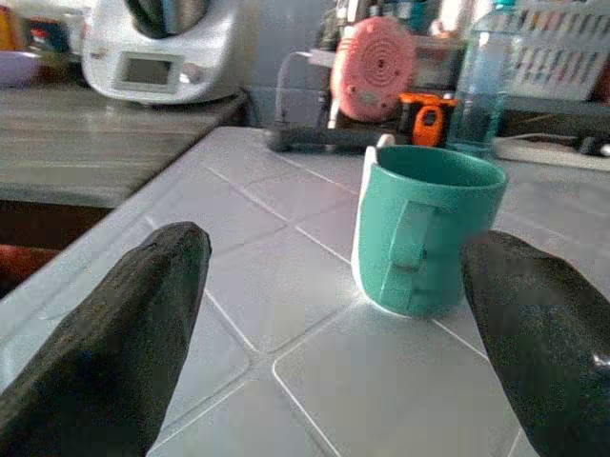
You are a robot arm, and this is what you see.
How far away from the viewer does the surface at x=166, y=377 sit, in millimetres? ~74 mm
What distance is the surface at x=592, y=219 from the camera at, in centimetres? ~41.2 cm
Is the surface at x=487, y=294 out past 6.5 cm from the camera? yes
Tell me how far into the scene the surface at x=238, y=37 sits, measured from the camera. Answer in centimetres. ~77.3 cm
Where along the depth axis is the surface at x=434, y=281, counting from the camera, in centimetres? ~22.3 cm
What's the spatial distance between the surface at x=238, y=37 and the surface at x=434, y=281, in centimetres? ~71.3 cm
